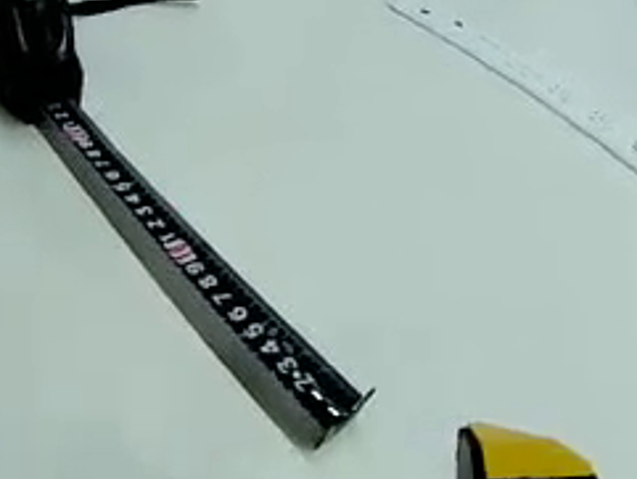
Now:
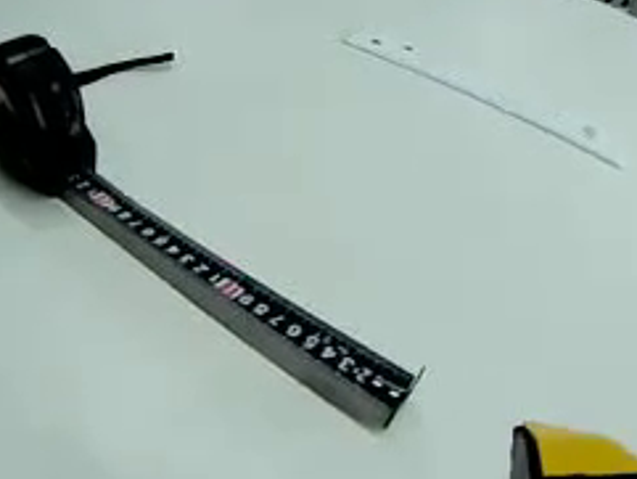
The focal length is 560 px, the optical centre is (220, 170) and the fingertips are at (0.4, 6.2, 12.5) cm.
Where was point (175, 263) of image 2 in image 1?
[132, 213]
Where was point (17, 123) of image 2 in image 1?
[0, 41]
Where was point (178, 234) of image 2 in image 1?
[142, 181]
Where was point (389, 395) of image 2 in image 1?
[327, 412]
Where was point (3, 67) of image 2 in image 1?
out of view
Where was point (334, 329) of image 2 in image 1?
[283, 321]
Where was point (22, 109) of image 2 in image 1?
[6, 28]
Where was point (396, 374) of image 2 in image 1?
[341, 388]
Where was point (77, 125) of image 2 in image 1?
[64, 52]
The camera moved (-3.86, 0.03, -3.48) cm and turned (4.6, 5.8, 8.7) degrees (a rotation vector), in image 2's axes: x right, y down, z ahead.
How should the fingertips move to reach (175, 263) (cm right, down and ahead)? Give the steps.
Match in image 1: (132, 213)
Lens distortion: small
Corrected for the turn = (132, 213) rotated by (-4.6, -5.8, -8.7) degrees = (83, 278)
Shift in x = 83 - 175 = -92 px
Pixels from centre = 83 - 220 = -137 px
Depth = (focal length × move right - pixels from centre × move ahead) / shift = (560 × (-3.86) - (-137) × (-3.48)) / (-92) = (-2161.6 - 476.76) / (-92) = -2638.36 / (-92) = 28.7 cm
Right of the camera = (x - centre x) × depth / focal length = (175 - 220) × 28.7 / 560 = -2.3 cm
Down from the camera = (y - centre y) × depth / focal length = (263 - 170) × 28.7 / 560 = 4.8 cm
Offset = (right, down, depth) - fingertips = (-2.3, 4.8, 28.7) - (0.4, 6.2, 12.5) = (-2.7, -1.4, 16.2) cm
Is that point where the fingertips would close? no
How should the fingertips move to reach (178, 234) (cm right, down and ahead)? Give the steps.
Match in image 1: (142, 181)
Lens distortion: small
Corrected for the turn = (142, 181) rotated by (-4.6, -5.8, -8.7) degrees = (89, 243)
Shift in x = 89 - 178 = -89 px
Pixels from centre = 89 - 220 = -131 px
Depth = (focal length × move right - pixels from centre × move ahead) / shift = (560 × (-3.86) - (-131) × (-3.48)) / (-89) = (-2161.6 - 455.88) / (-89) = -2617.48 / (-89) = 29.4 cm
Right of the camera = (x - centre x) × depth / focal length = (178 - 220) × 29.4 / 560 = -2.2 cm
Down from the camera = (y - centre y) × depth / focal length = (234 - 170) × 29.4 / 560 = 3.4 cm
Offset = (right, down, depth) - fingertips = (-2.2, 3.4, 29.4) - (0.4, 6.2, 12.5) = (-2.6, -2.8, 16.9) cm
Is that point where the fingertips would close? no
